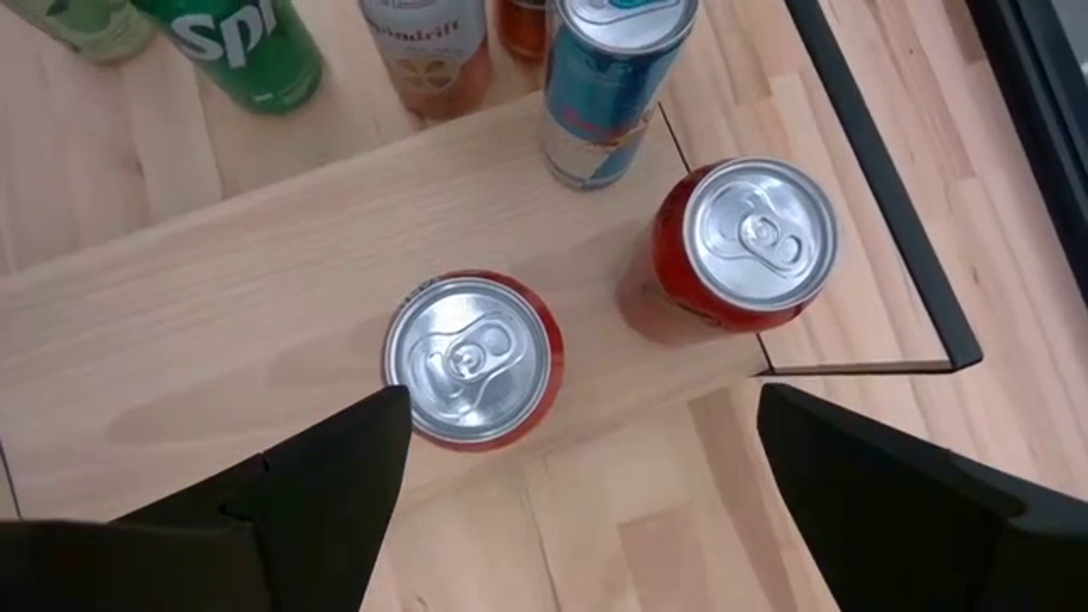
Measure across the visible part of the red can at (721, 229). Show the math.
True size: about 6.0 cm
Opposite edges: (711, 165), (738, 331)
Size in pixels = sqrt((738 - 711)^2 + (331 - 165)^2) = 168 px
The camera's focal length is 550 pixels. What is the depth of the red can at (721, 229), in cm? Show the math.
Distance from the camera = focal length * true size / size in pixels = 550 * 6.0 / 168 = 19.6 cm
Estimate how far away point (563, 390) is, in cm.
30.2
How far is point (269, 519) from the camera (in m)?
0.061
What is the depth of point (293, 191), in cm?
31.3
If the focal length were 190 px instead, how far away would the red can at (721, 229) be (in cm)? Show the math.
Distance from the camera = focal length * true size / size in pixels = 190 * 6.0 / 168 = 6.8 cm
